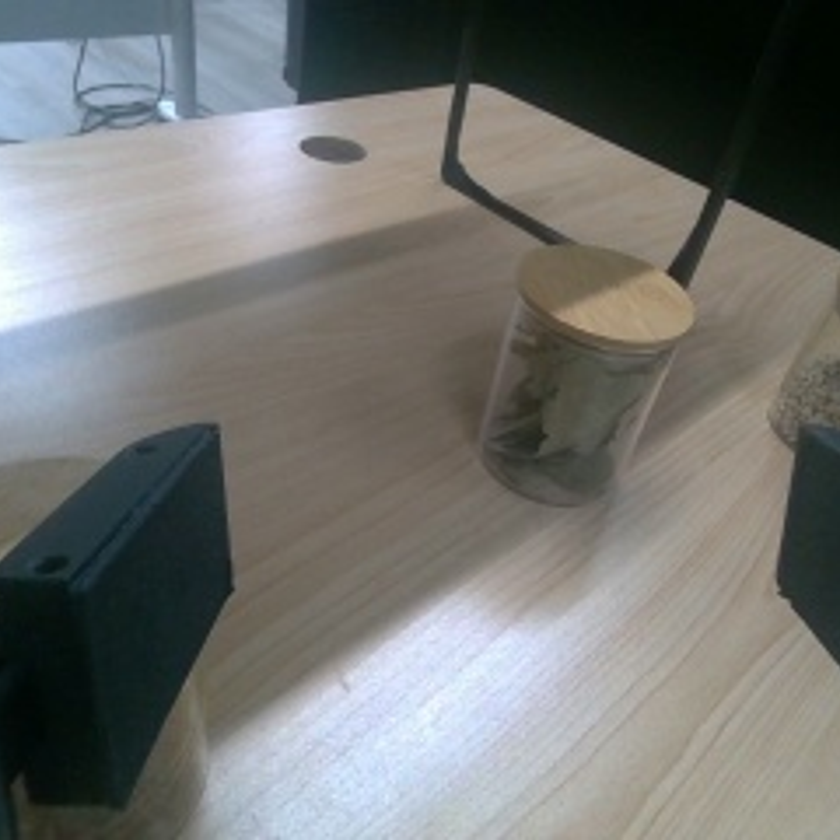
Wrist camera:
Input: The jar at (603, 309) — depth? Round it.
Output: 27 cm
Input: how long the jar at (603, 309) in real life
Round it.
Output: 10 cm
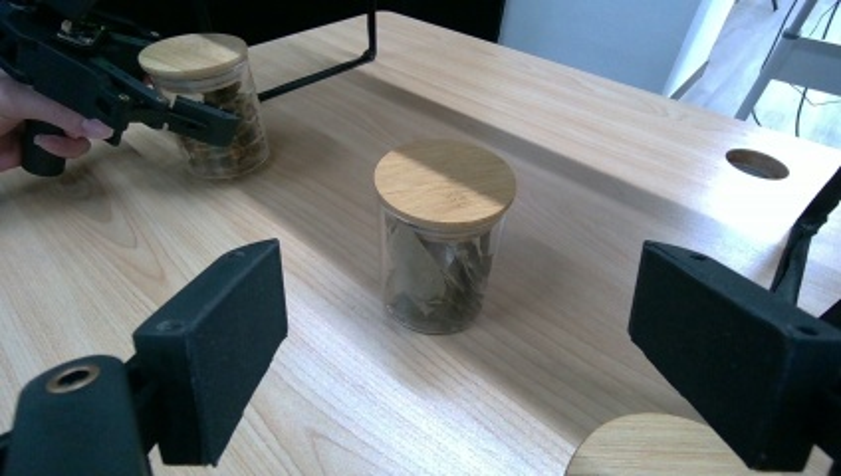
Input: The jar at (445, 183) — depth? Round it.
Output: 20 cm
